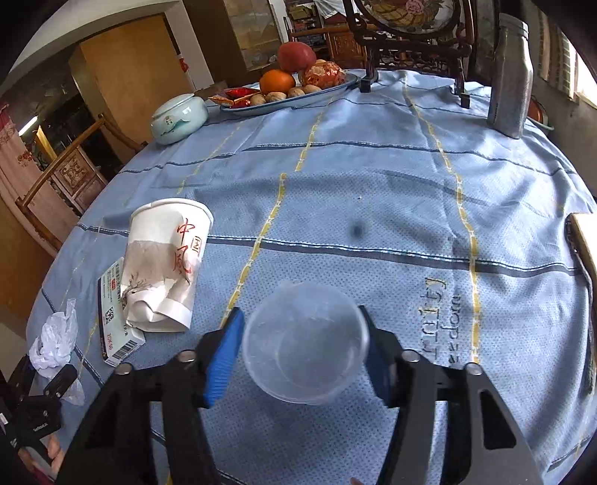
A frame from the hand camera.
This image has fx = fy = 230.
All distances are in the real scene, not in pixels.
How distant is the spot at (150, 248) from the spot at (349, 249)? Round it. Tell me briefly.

14 cm

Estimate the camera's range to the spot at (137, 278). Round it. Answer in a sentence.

The spot at (137, 278) sits about 13 cm away.

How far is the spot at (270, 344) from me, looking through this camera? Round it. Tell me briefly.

11 cm, roughly.

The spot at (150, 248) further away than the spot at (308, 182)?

No

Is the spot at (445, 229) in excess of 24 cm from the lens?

No

